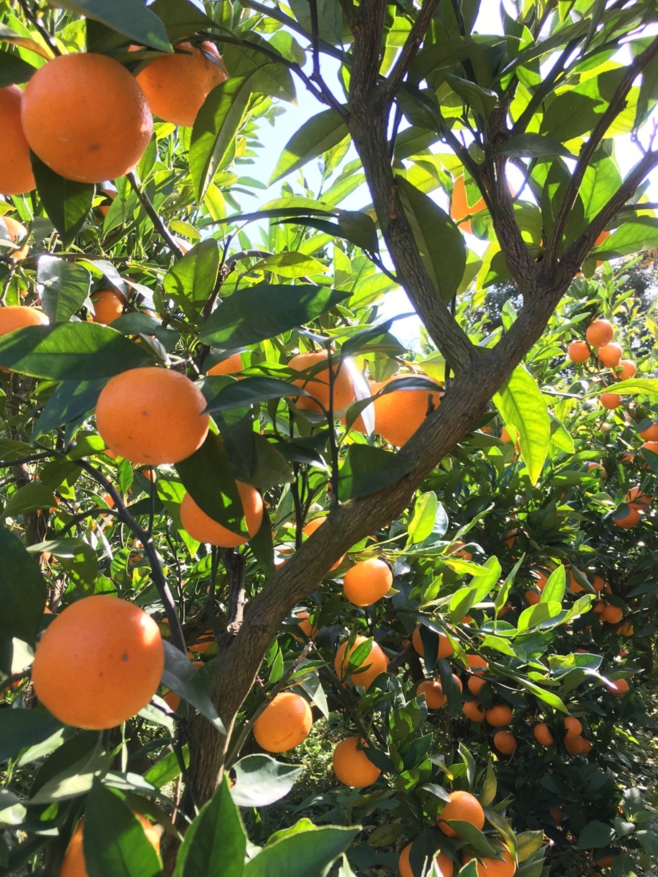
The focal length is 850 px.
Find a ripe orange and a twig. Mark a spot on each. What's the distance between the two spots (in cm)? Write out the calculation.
Ripe orange: pixel (99, 662), depth ≈ 42.7 cm
Twig: pixel (147, 549), depth ≈ 53.1 cm
Gap across the image ≈ 4.3 cm
Depth gap = 53.1 - 42.7 = 10.4 cm
Straight-line distance = √(gap across the image² + depth gap²) = √(4.3² + 10.4²) = 11.3 cm
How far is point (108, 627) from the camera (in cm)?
44.1
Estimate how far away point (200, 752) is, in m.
0.516
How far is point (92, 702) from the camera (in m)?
0.426
